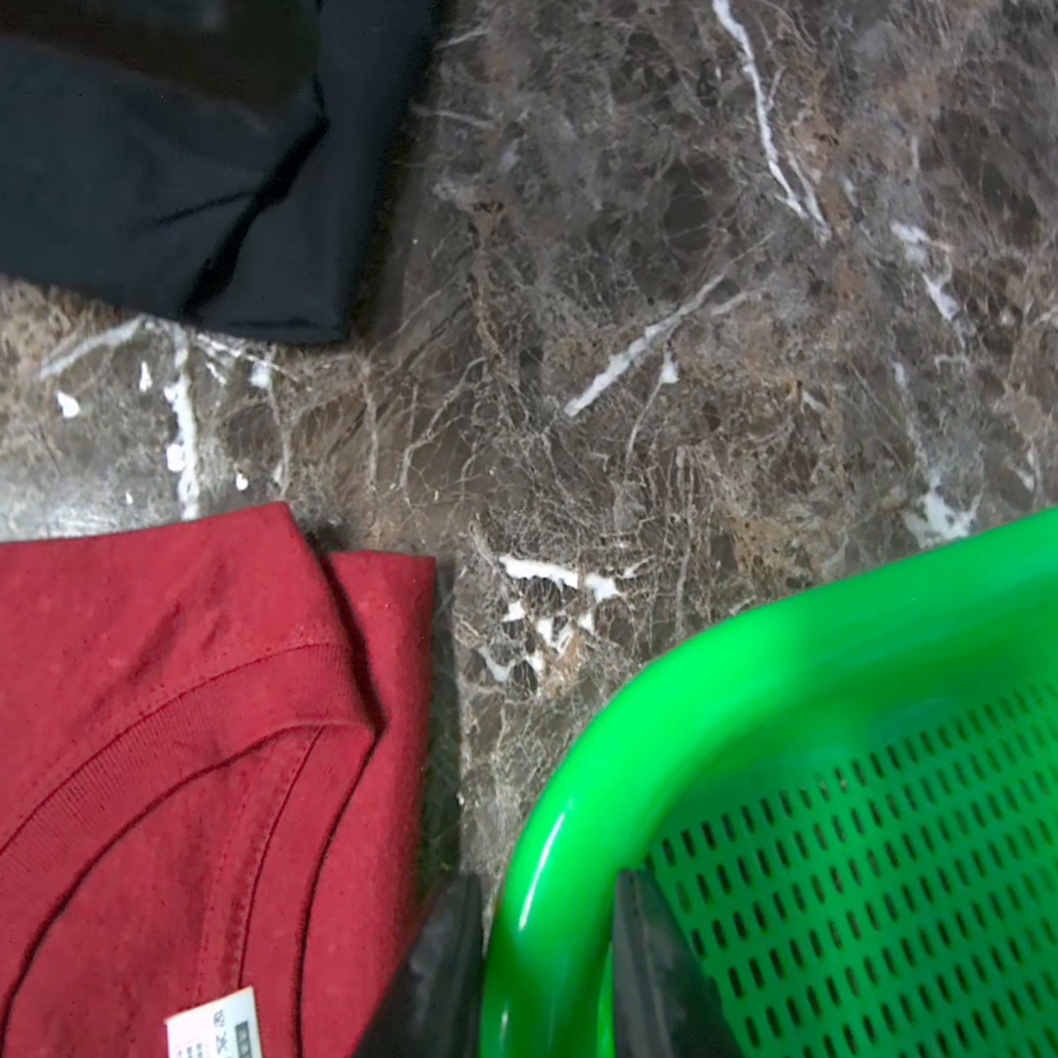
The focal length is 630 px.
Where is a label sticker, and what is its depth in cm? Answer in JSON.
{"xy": [229, 1032], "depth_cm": 14.4}
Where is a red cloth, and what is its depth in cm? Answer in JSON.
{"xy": [37, 780], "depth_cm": 15.4}
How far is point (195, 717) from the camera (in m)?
0.160
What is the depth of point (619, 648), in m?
0.198
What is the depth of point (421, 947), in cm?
7.3
